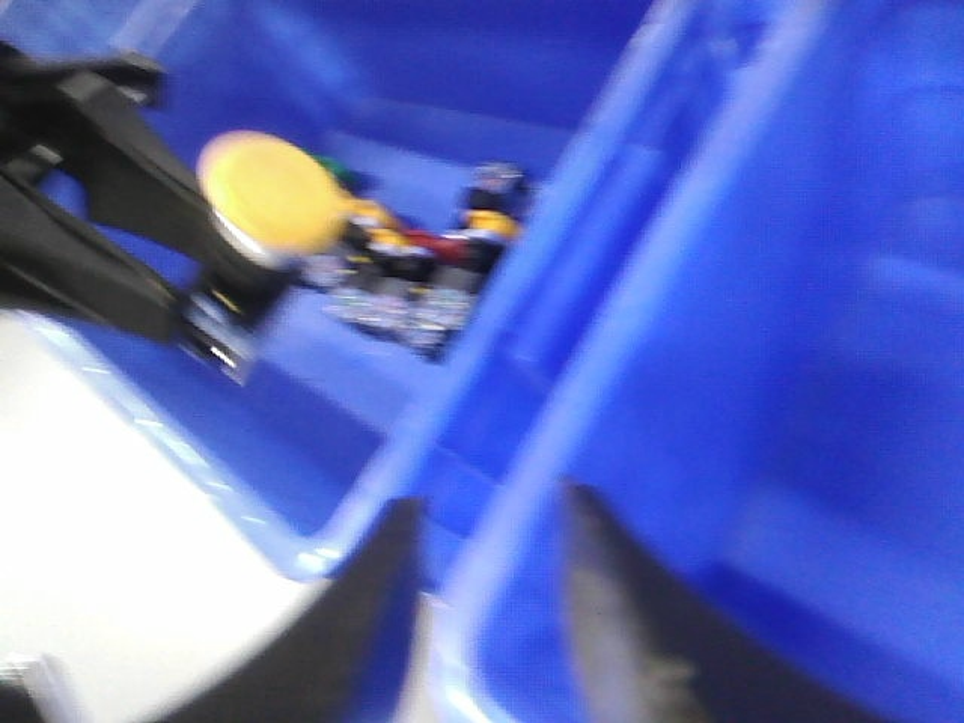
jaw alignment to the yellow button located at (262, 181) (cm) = 6 left, 4 up
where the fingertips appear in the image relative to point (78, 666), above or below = above
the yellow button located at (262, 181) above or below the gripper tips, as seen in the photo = above
